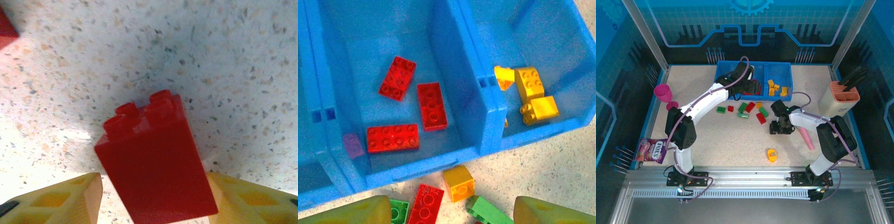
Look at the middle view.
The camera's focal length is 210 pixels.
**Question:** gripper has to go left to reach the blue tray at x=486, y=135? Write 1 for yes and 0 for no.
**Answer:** 0

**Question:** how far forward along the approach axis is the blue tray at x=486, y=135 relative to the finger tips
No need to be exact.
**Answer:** about 13 cm

